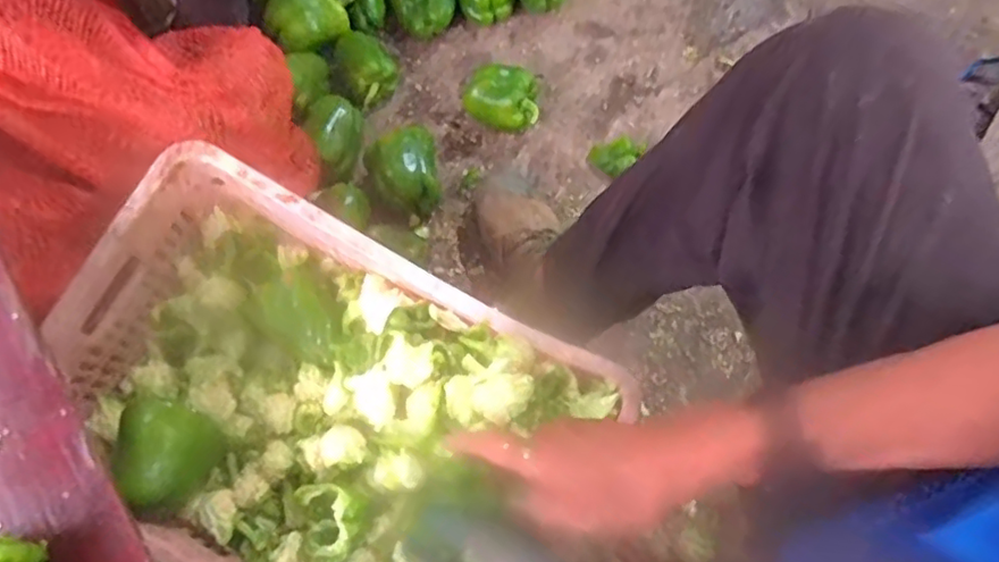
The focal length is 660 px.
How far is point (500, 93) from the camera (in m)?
0.887
